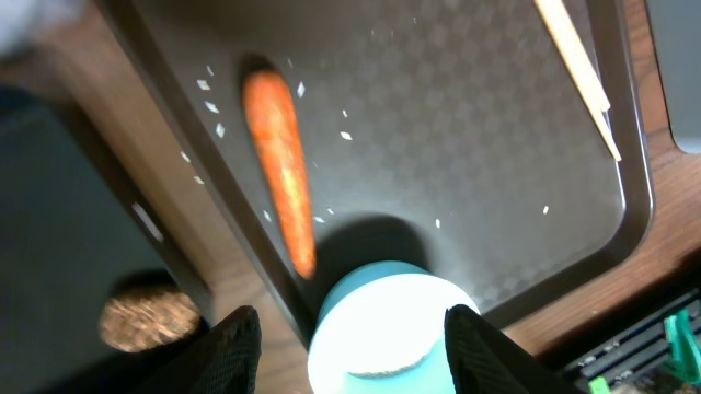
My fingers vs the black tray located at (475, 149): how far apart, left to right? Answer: right by 9.0 cm
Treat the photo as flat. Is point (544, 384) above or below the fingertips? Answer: below
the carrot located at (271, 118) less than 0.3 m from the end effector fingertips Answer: yes
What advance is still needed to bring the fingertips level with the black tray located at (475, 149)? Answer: 17.8 cm
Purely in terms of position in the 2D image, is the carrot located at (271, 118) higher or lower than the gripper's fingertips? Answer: higher
